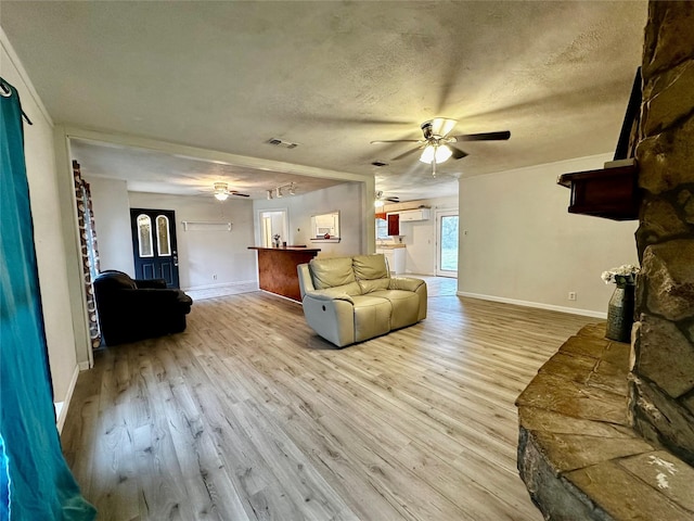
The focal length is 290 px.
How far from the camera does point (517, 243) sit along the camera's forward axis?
5.01 m

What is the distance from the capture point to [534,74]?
200 cm

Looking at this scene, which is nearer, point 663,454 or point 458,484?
point 663,454

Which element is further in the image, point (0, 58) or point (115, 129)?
point (115, 129)

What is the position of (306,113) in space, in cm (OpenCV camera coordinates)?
(-36, -131, 258)

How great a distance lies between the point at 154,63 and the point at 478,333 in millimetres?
4057

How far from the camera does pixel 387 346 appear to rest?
3.34 meters

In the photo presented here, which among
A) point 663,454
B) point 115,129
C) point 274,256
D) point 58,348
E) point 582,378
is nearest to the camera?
point 663,454

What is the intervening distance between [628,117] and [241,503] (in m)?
2.87

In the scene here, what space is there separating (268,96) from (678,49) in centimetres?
221

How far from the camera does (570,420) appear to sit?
3.87 feet

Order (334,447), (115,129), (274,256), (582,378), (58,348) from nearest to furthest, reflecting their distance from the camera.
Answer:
(582,378) < (334,447) < (58,348) < (115,129) < (274,256)

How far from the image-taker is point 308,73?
6.37 ft

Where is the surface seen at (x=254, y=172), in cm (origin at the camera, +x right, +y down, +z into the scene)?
(-150, -143, 472)

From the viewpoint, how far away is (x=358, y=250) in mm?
5723

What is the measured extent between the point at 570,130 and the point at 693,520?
11.4 feet

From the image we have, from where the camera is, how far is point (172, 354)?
129 inches

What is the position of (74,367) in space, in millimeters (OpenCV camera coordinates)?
(-2582, 1011, 2752)

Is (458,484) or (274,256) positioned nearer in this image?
(458,484)

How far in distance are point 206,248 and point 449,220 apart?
668 centimetres

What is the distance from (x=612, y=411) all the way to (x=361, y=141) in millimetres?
3098

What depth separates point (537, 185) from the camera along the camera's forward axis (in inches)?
186

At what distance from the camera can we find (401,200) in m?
9.07
